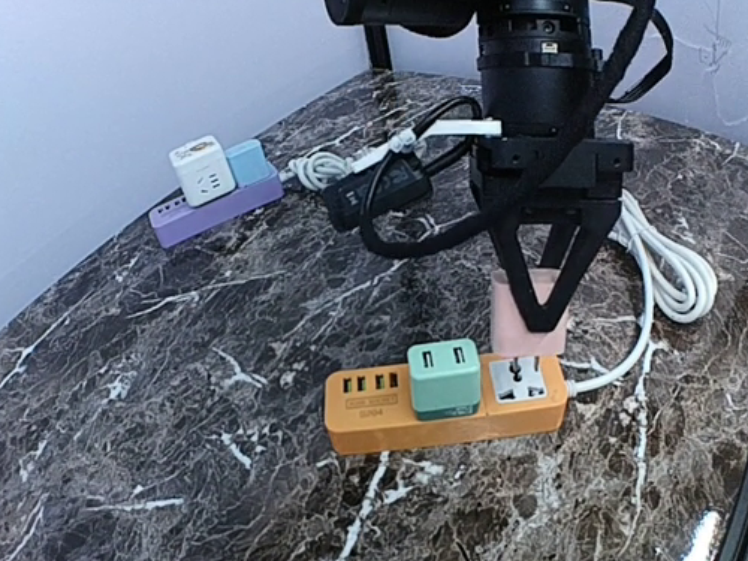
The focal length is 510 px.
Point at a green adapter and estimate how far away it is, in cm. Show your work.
Location: (445, 368)
Edge pixels: (410, 383), (480, 376)
Span in pixels = sqrt((480 - 410)**2 + (383 - 376)**2) = 70 px
Actual span ~ 4.0 cm
Depth = focal length * actual span / span in pixels = 510 * 4.0 / 70 = 29.1 cm
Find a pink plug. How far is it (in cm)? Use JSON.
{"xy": [513, 341], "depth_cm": 26.5}
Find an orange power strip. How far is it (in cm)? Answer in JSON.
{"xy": [371, 419], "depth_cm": 32.1}
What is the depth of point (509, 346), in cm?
26.7
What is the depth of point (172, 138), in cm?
67.6
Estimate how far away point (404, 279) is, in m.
0.45
